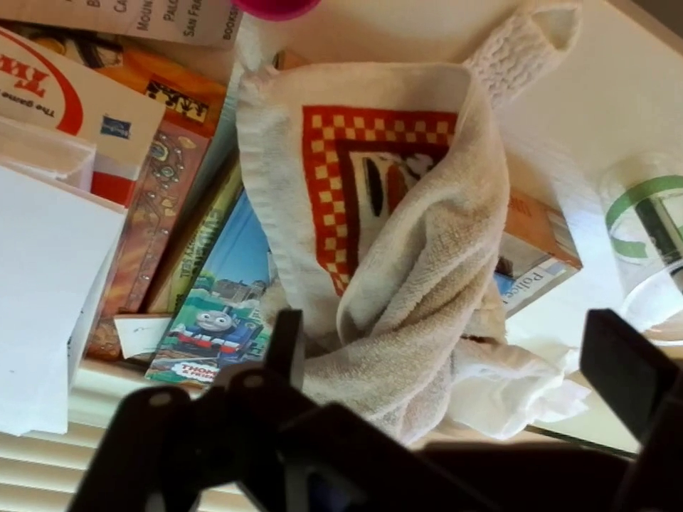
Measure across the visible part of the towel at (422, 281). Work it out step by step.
Physical size: about 22.4 cm
Edge pixels: (406, 64), (433, 427)
Size in pixels = sqrt((433 - 406)^2 + (427 - 64)^2) = 364 px
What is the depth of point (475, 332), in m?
0.305
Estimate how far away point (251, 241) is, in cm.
34.0
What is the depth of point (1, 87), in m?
0.212
